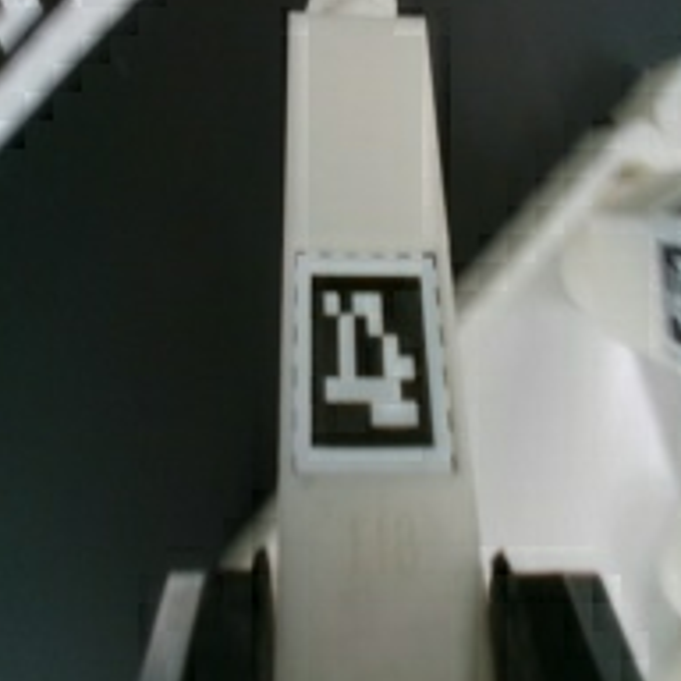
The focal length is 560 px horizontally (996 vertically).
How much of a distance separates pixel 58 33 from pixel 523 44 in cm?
19.6

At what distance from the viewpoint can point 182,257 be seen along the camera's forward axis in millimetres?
238

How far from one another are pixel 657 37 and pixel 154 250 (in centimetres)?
23.1

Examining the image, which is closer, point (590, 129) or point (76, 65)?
point (76, 65)

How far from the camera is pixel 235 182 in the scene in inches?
9.35

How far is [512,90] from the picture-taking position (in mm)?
248

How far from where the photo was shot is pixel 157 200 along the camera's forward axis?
0.23 m

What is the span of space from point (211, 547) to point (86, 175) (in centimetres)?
10.3

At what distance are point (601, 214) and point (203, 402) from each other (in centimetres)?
16.9

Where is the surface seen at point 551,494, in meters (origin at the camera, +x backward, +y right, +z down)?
(-0.260, 0.097, 0.040)

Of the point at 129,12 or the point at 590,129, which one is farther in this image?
the point at 590,129

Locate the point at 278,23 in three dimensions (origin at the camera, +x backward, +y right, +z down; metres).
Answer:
(-0.235, -0.026, -0.075)

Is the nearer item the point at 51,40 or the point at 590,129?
the point at 51,40

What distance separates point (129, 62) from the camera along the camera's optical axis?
0.754ft

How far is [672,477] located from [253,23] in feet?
0.74

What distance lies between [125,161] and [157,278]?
0.098 ft

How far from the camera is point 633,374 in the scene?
0.26m

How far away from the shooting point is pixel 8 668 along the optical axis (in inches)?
9.60

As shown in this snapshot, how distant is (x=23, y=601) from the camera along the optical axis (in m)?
0.24

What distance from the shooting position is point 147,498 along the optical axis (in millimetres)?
243

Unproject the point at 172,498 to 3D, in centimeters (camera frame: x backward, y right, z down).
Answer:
(-24.5, -7.3, 3.8)
